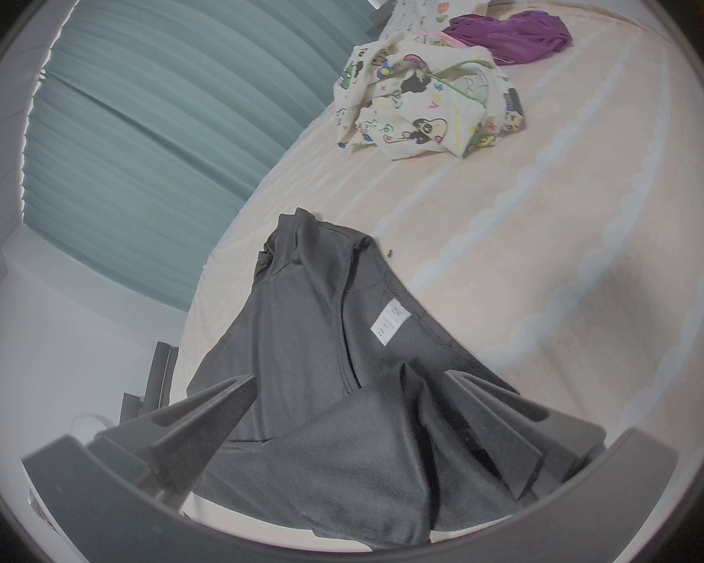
Q1. Depth of the point at 241,276 from the viewer? I need it in centimetres.
A1. 46.6

Q2. Depth of the point at 456,282 from the viewer? I need it in centimetres.
A2. 13.3

Q3. Depth of the point at 205,132 from the viewer? I need it in centimetres.
A3. 95.1

